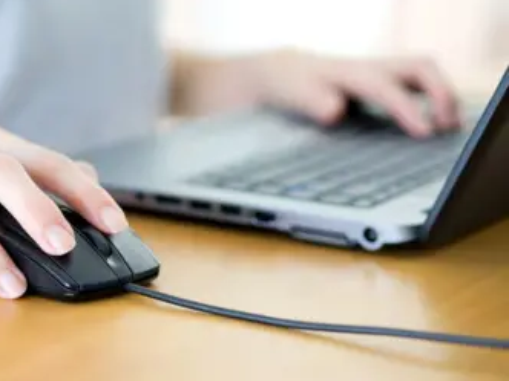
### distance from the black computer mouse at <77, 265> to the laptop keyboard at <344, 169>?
29.2 centimetres.

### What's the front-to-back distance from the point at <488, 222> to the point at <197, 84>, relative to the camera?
57.8 centimetres.

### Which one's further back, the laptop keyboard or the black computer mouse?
The laptop keyboard.

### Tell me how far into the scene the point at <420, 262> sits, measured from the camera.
104.6 centimetres.

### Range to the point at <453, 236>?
107.7 centimetres.

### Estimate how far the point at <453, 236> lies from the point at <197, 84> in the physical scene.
65.2 centimetres.

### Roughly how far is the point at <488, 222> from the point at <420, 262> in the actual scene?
9.8 centimetres.

